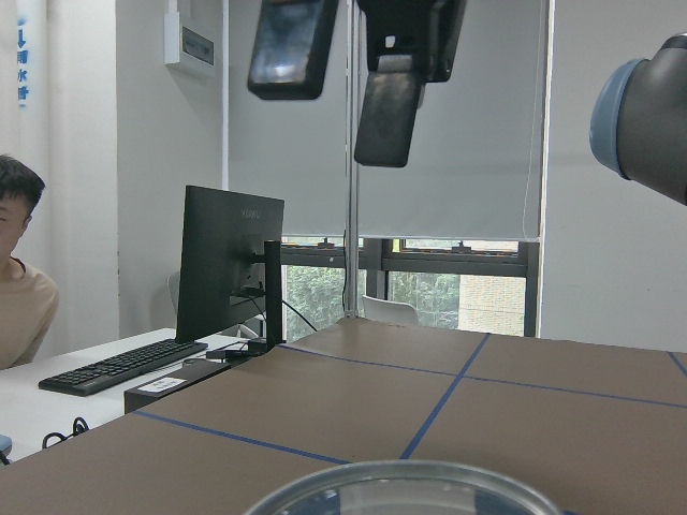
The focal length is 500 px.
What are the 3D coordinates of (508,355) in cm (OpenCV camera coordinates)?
(35.1, 20.5, 106.2)

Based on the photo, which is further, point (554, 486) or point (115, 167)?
point (115, 167)

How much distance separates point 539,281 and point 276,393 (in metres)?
1.86

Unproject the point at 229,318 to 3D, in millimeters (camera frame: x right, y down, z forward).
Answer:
(-268, 137, 1168)

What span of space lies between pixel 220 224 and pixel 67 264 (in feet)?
5.16

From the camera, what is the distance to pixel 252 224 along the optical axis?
4.101 feet

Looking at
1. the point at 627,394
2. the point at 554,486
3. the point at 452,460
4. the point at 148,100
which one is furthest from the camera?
the point at 148,100

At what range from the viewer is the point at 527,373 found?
93.8cm

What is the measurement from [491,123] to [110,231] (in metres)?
1.82

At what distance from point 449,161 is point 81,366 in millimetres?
1844

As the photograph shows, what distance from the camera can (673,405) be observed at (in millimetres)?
795

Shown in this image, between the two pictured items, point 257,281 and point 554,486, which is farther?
point 257,281

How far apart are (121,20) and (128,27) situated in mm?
38

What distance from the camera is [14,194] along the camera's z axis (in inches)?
41.94

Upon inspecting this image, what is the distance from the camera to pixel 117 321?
87.71 inches

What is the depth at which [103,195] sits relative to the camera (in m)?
2.20

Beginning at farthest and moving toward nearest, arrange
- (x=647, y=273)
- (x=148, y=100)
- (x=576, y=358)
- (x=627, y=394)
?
1. (x=148, y=100)
2. (x=647, y=273)
3. (x=576, y=358)
4. (x=627, y=394)

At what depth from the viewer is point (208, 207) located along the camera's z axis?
1029mm

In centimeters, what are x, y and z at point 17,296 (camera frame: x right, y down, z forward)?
(-82.0, 9.3, 125.1)

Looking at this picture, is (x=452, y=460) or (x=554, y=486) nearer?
(x=554, y=486)

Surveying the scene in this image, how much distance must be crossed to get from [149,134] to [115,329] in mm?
919

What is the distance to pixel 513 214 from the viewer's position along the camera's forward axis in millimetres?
2374

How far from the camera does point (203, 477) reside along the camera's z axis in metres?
0.55
